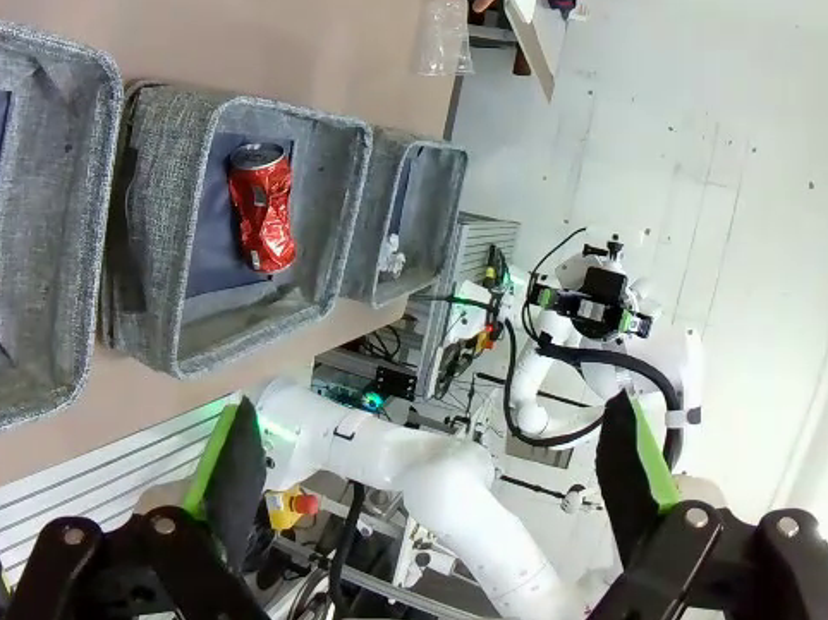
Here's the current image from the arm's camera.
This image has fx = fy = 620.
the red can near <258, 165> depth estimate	54.4 cm.
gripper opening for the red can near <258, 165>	4.8 cm.
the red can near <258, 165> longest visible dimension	12.8 cm.
